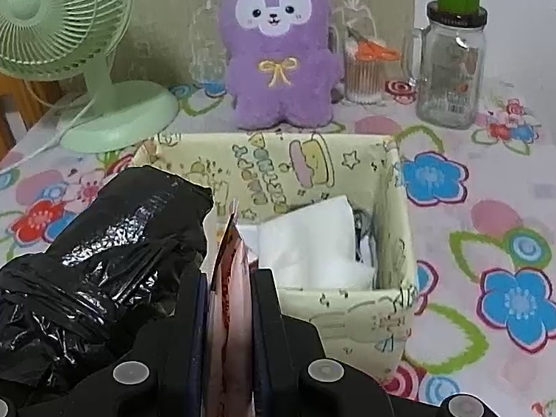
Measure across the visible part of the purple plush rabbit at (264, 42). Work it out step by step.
Real size ≈ 12.4 cm
Opposite edges: (225, 47), (327, 35)
Size in pixels = √((327 − 225)² + (47 − 35)²) = 103 px
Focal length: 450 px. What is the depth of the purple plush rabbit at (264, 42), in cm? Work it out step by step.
Depth = focal length × real size / size in pixels = 450 × 12.4 / 103 = 54.2 cm
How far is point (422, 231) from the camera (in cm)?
36.7
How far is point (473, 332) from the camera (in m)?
0.276
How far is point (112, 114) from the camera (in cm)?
58.1
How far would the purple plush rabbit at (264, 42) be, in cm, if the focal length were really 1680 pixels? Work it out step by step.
Depth = focal length × real size / size in pixels = 1680 × 12.4 / 103 = 202.3 cm
